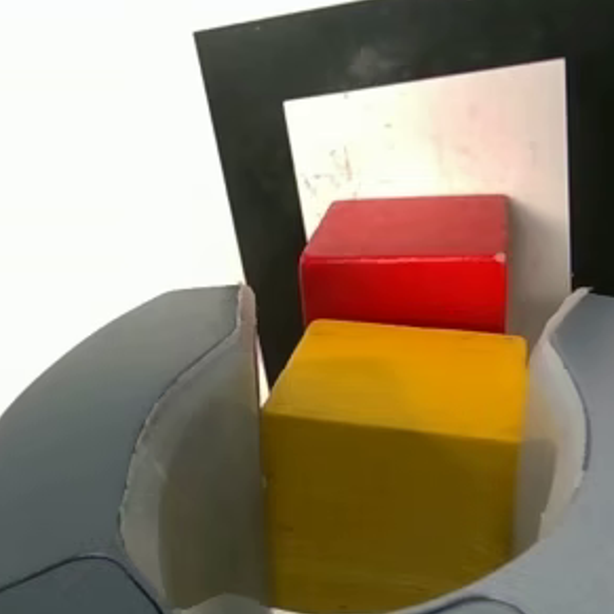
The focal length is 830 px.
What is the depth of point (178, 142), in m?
0.201
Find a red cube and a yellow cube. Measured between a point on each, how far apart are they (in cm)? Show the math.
Red cube: at (412, 262), depth ≈ 15.9 cm
Yellow cube: at (382, 437), depth ≈ 12.1 cm
Offset in the image plane ≈ 3.3 cm
Depth offset = 15.9 - 12.1 = 3.8 cm
Total distance = sqrt(offset in the image plane^2 + depth offset^2) = sqrt(3.3^2 + 3.8^2) = 5.0 cm
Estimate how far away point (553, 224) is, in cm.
18.8
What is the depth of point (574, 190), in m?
0.183
